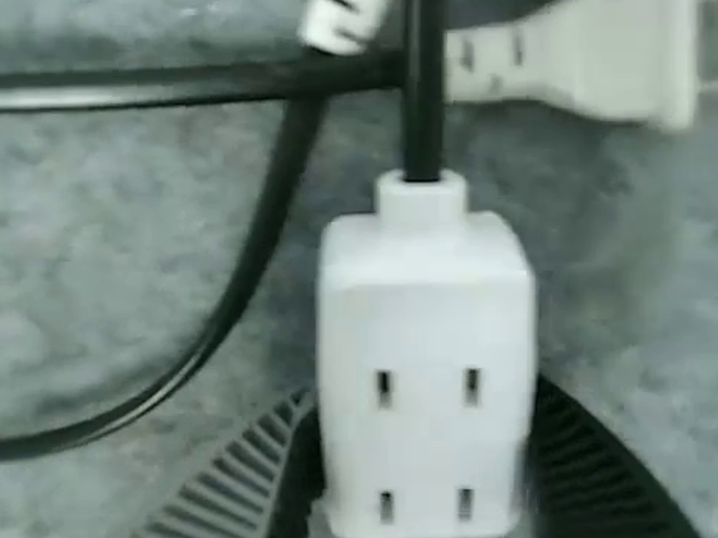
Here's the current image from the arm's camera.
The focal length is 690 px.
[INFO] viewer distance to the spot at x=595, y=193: 11.0 cm
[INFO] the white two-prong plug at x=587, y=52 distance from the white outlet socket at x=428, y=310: 4.5 cm
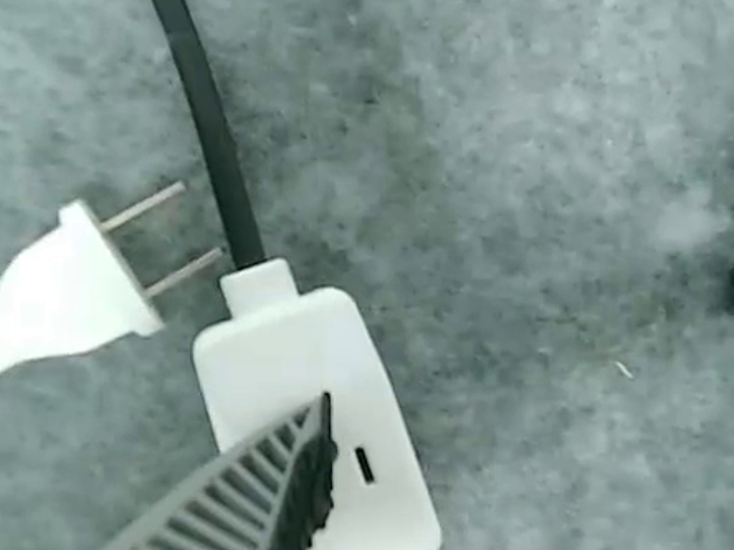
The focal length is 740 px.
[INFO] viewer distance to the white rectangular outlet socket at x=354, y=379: 12.4 cm
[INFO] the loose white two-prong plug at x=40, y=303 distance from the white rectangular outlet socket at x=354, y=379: 5.2 cm
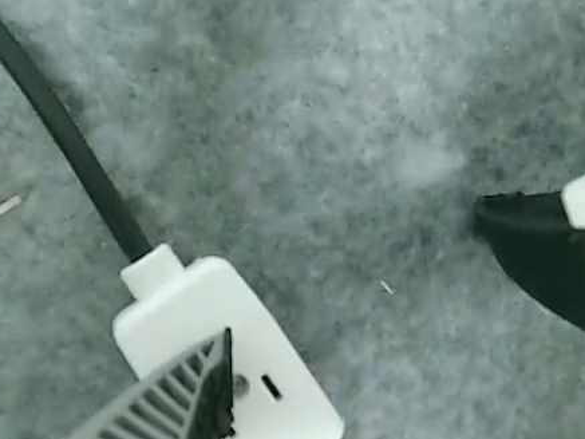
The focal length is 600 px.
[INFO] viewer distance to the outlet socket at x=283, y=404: 12.2 cm
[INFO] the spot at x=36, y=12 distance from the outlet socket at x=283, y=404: 9.7 cm
